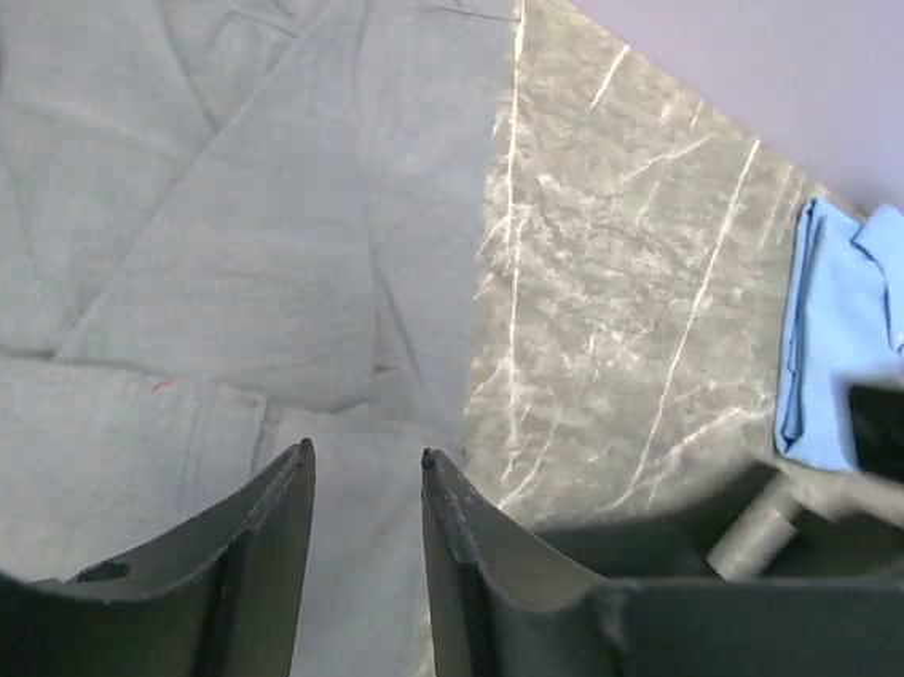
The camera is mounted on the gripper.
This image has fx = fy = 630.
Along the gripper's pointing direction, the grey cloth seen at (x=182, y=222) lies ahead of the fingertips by 164 millimetres.
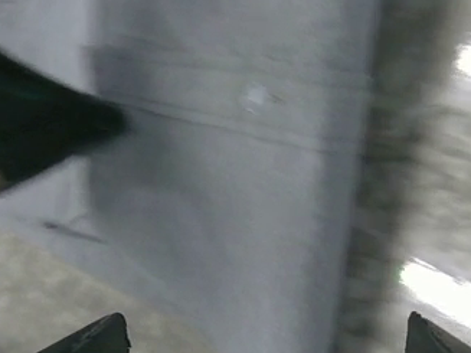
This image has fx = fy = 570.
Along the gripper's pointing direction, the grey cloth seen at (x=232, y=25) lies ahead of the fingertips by 163 millimetres.
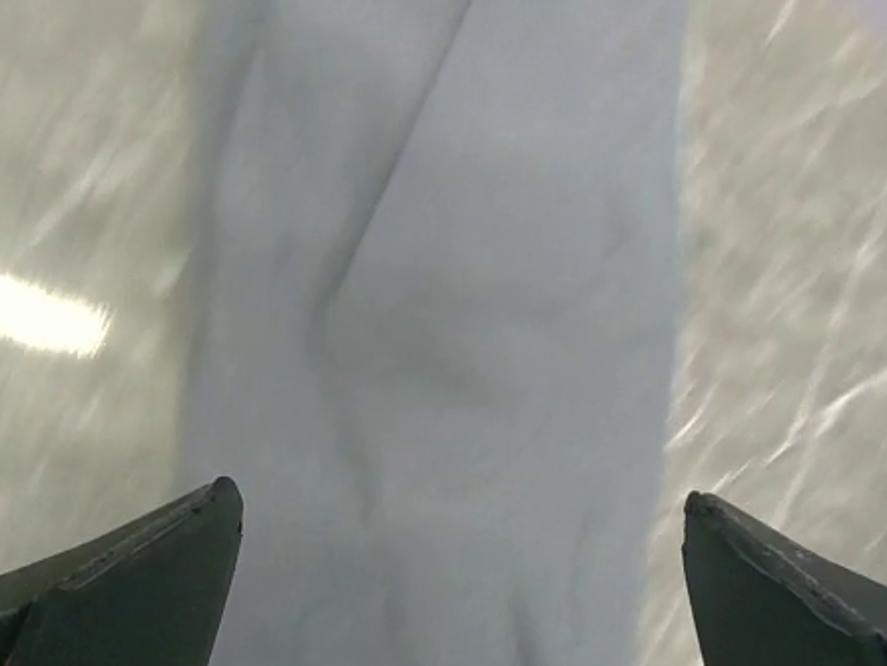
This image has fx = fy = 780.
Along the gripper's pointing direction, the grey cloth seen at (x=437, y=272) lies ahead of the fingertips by 216 millimetres.
